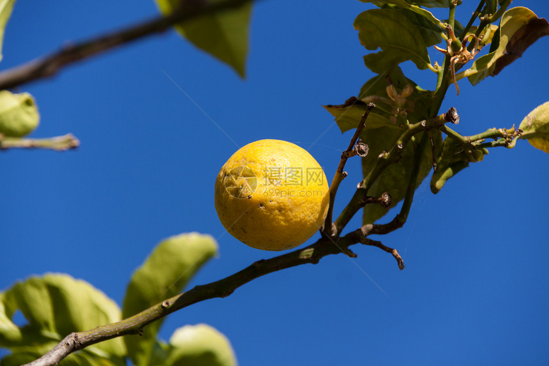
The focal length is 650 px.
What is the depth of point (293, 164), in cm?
36.6
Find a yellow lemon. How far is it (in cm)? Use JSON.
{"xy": [271, 195], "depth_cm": 35.8}
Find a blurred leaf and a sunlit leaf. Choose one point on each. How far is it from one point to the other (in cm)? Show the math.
Blurred leaf: pixel (163, 285), depth ≈ 40.2 cm
Sunlit leaf: pixel (390, 39), depth ≈ 41.1 cm
Gap across the image ≈ 20.9 cm
Depth gap = 41.1 - 40.2 = 0.9 cm
Total distance = sqrt(gap across the image^2 + depth gap^2) = sqrt(20.9^2 + 0.9^2) = 20.9 cm
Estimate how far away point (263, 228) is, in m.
0.362
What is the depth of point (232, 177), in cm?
36.7
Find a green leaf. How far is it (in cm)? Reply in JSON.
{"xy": [383, 103], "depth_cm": 41.6}
